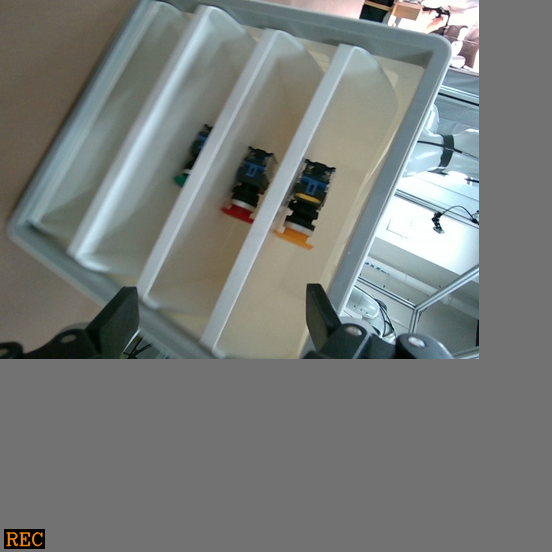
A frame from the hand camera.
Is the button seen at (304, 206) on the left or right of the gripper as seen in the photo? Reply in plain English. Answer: I'd say right.
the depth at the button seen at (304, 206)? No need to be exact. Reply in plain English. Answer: I'd say 266 mm.
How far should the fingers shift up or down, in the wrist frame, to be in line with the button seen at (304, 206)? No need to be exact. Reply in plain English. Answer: Move 32 mm up.
